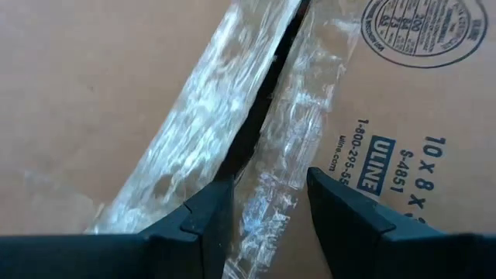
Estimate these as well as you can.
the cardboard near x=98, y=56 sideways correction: Left: 11.0 centimetres
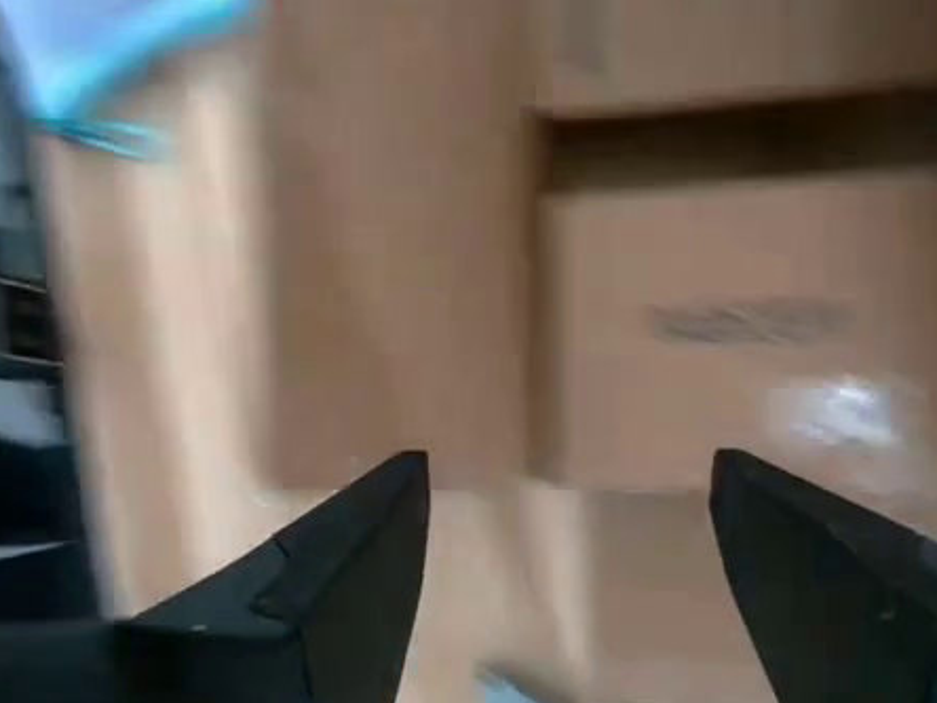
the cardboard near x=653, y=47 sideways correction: Right: 4.2 centimetres
